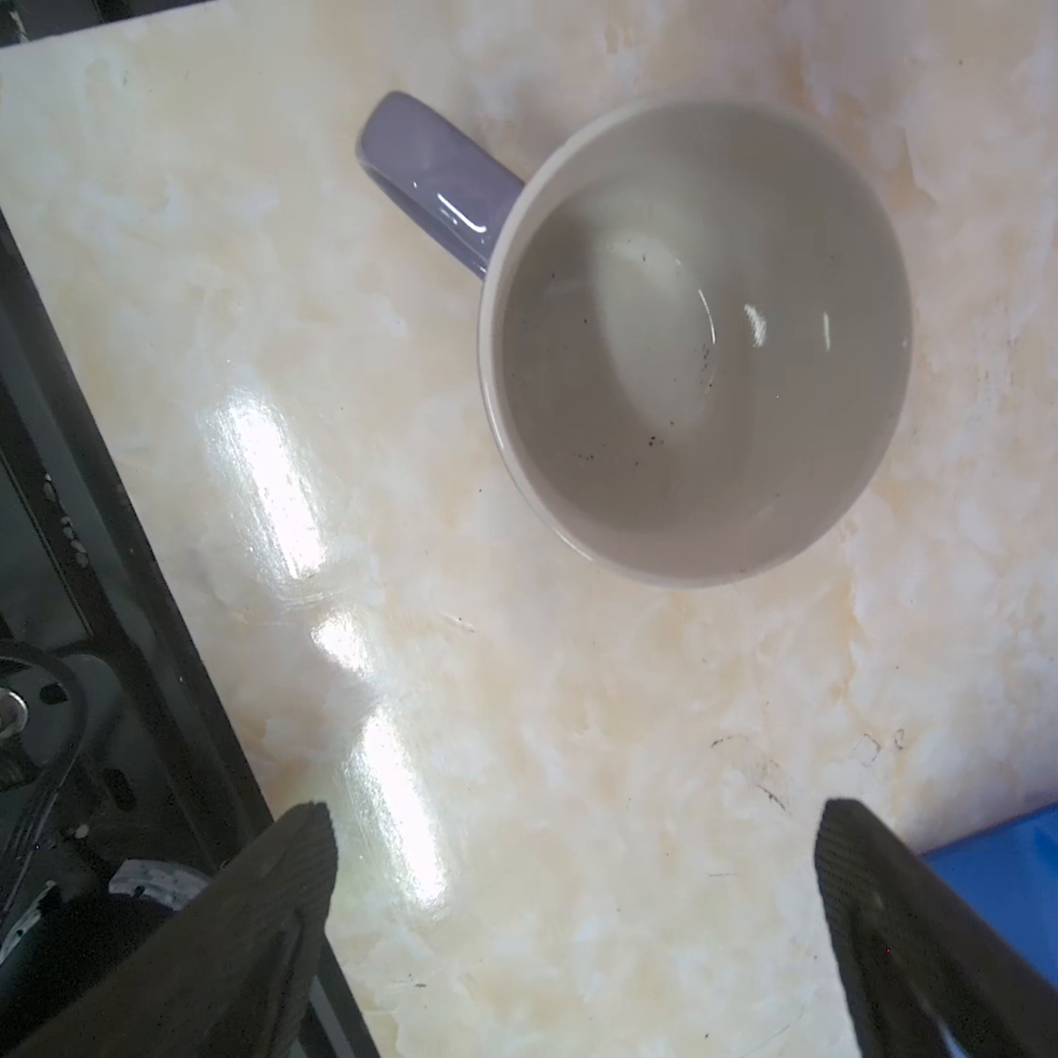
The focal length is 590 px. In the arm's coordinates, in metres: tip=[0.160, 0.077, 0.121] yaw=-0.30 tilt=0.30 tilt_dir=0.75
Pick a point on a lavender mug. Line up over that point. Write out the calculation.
Lavender mug: pixel (696, 339)
Spot straight below the gripper: (506, 594)
Offset right in the picture ≈ 0.063 m
Offset up in the picture ≈ 0.081 m
Picture right, in the arm's axes = (cos(yaw), sin(yaw)) = (cos(-0.30), sin(-0.30)) = (0.955, -0.296)
Picture up, in the arm's axes = (-sin(yaw), cos(yaw)) = (0.296, 0.955)
Move = offset right × picture right + offset up × picture up = 0.063 × (0.955, -0.296) + 0.081 × (0.296, 0.955) = (0.084, 0.059) m
Target = tip + move = (0.160, 0.077) + (0.084, 0.059) = (0.244, 0.136) m
Length of the move = √(0.084² + 0.059²) = 0.103 m
Lined up already (within 0.02 m)? 0.103 ≥ 0.02, so no
